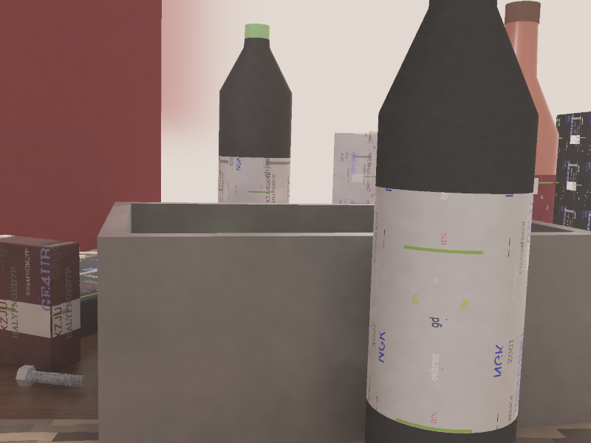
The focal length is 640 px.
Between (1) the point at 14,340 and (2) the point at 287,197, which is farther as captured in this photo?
(2) the point at 287,197

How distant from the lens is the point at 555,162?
0.565m

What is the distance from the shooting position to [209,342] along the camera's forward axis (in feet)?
1.117

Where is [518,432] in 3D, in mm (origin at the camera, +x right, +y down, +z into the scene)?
(136, 128, 387)

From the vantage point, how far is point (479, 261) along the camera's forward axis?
0.283 meters

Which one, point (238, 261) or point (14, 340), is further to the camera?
point (14, 340)

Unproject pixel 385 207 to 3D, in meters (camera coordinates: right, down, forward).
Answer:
(0.043, -0.007, 0.302)

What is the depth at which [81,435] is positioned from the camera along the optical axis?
365 millimetres

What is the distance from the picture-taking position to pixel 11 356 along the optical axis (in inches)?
18.73

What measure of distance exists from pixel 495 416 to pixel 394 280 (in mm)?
78

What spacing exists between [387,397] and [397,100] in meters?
0.142

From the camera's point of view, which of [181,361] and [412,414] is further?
[181,361]

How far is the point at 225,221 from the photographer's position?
1.718ft

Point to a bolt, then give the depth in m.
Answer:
[33,376], 0.434 m

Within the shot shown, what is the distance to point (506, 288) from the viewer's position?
0.289 meters

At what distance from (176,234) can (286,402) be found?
11.1 cm

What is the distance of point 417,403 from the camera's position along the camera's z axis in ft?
0.968

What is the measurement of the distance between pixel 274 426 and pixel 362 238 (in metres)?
0.116

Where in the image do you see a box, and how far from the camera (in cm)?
(39,303), 46.0 cm
